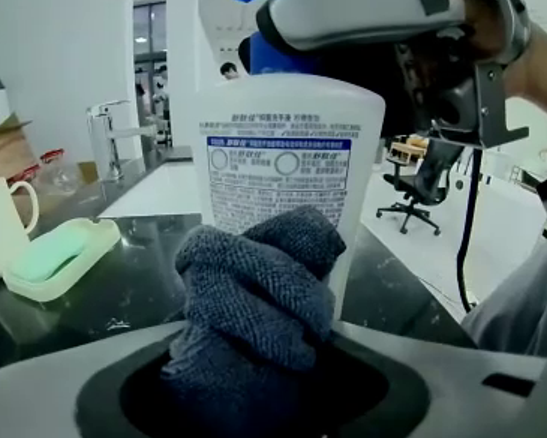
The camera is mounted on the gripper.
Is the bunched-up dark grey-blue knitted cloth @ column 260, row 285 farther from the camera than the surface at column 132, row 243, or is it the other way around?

That's the surface at column 132, row 243.

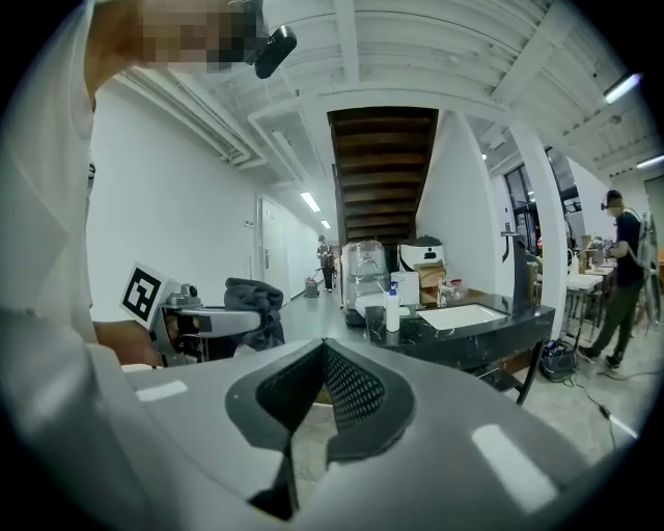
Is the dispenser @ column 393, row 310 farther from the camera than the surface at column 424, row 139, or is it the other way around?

That's the surface at column 424, row 139.

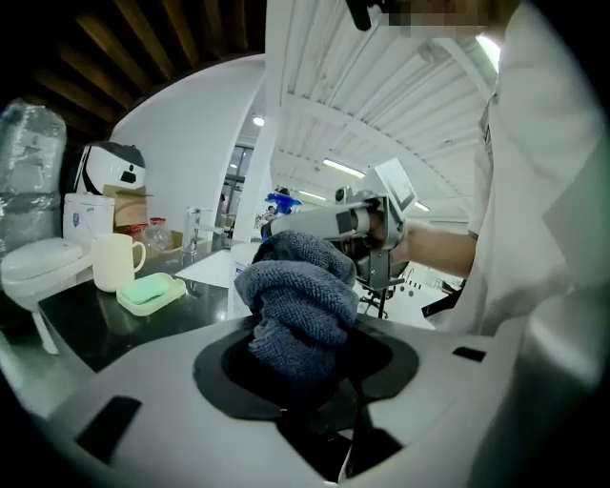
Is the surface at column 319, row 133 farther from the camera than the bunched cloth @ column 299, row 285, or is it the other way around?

That's the surface at column 319, row 133.

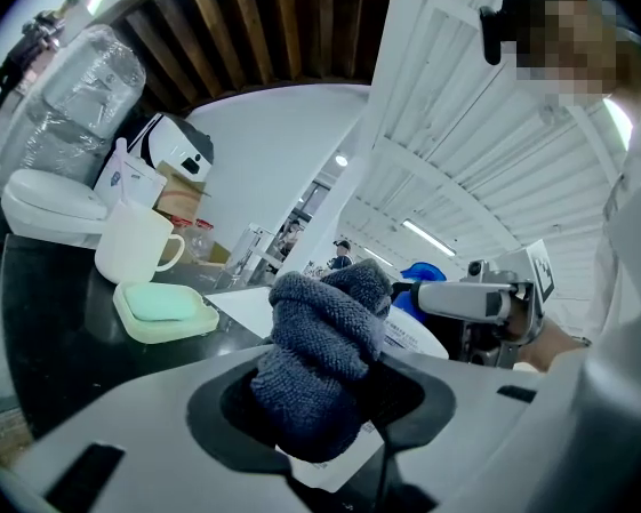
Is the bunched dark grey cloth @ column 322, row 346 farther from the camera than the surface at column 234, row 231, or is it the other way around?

That's the surface at column 234, row 231.

